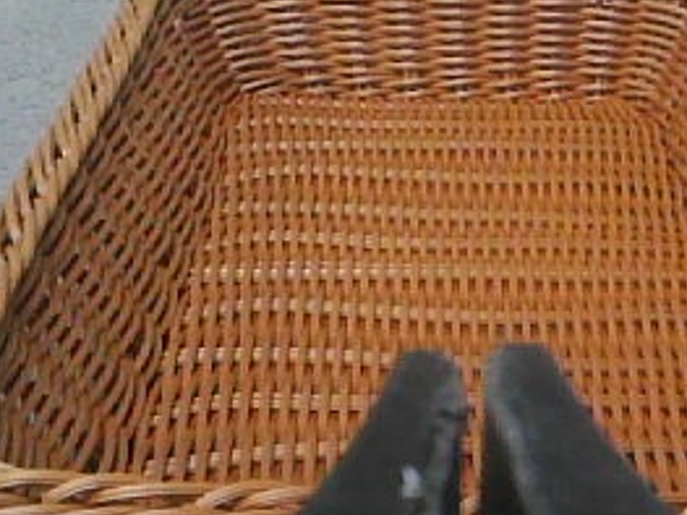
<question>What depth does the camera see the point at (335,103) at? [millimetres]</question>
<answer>519 millimetres or so.</answer>
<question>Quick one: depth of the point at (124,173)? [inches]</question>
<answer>The point at (124,173) sits about 15.5 inches away.</answer>
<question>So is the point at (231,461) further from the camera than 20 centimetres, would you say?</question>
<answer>Yep.</answer>
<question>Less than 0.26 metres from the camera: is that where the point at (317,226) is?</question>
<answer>Nope.</answer>
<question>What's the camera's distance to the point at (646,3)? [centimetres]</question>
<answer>Around 51.2 centimetres.</answer>
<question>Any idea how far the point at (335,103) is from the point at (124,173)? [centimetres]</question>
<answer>Close to 14.4 centimetres.</answer>
